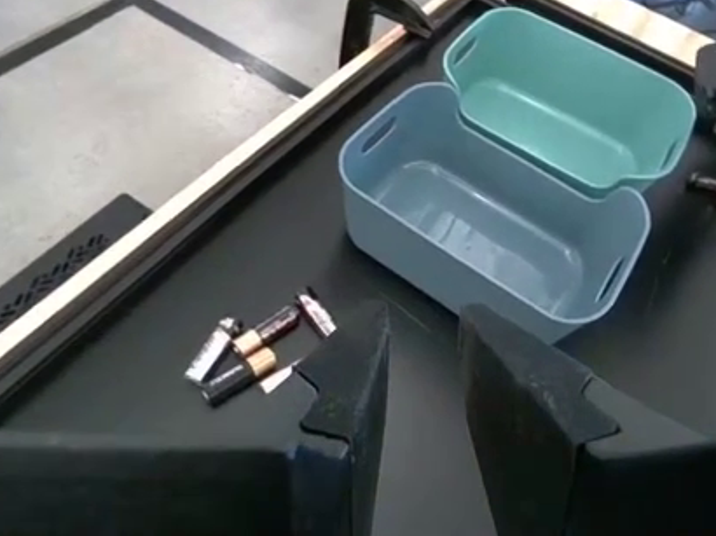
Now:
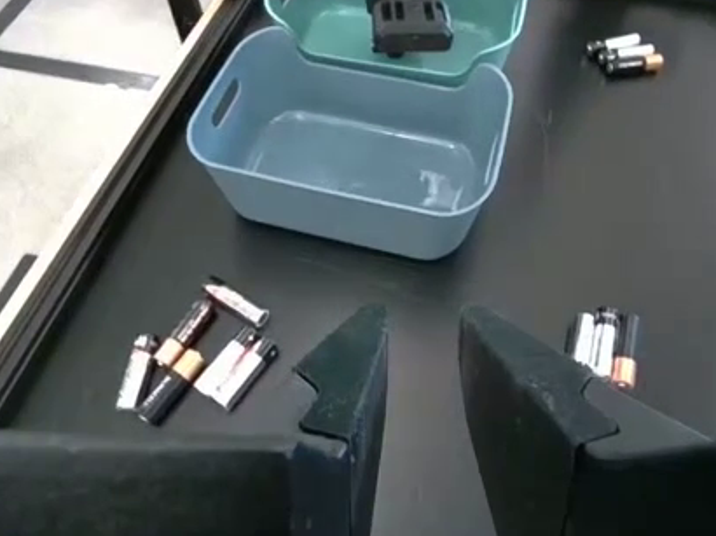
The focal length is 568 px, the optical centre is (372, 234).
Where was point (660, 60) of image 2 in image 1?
out of view
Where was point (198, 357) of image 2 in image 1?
[272, 357]
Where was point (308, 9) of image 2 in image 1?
[471, 74]
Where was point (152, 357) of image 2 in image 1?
[232, 341]
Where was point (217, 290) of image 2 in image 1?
[309, 303]
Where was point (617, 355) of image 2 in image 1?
hidden
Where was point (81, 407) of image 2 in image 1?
[151, 361]
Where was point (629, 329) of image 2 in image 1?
hidden
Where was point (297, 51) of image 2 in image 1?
[457, 111]
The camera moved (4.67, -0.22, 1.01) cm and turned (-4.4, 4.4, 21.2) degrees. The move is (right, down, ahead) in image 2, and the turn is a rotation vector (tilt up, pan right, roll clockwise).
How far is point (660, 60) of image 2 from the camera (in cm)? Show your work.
Match in image 1: out of view, so can't triangulate
Depth ≈ 51.3 cm
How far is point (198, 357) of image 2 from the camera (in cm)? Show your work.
Match in image 1: (272, 357)
Lens distortion: small
With the camera's turn undone = (272, 357) rotated by (4.4, -4.4, -21.2) degrees = (273, 350)
Shift in x = 273 - 198 = 75 px
Pixels from centre = 273 - 372 = -99 px
Depth = (focal length · move right - pixels from centre · move ahead) / shift = (568 · 4.67 - (-99) · 1.01) / 75 = (2652.56 - (-99.99)) / 75 = 2752.55 / 75 = 36.7 cm
